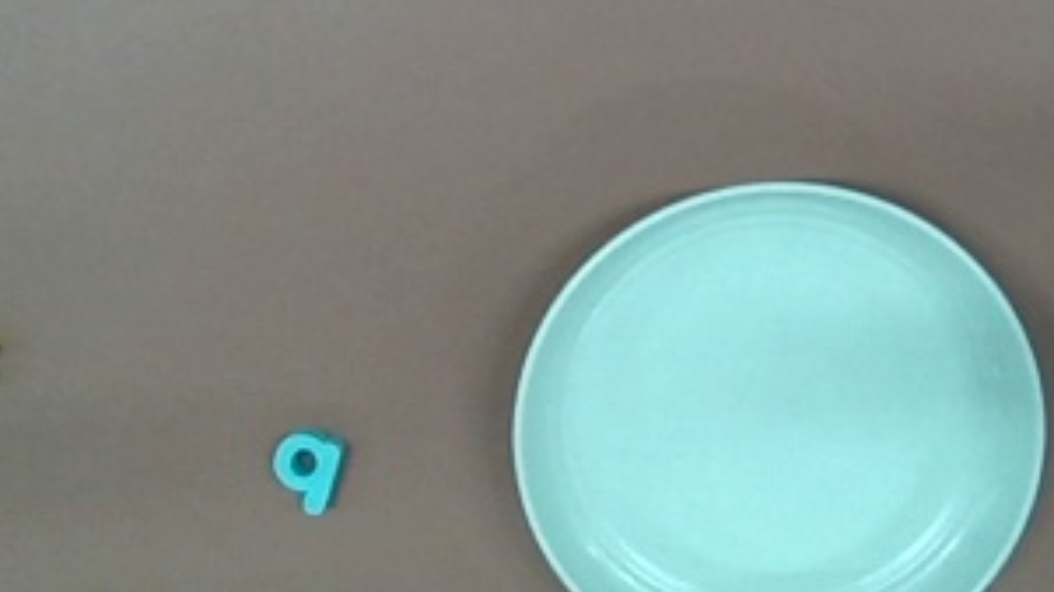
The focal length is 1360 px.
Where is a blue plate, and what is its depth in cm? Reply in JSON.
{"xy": [779, 432], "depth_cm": 52.7}
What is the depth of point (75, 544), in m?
0.550
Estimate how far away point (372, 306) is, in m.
0.525
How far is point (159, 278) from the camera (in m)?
0.526
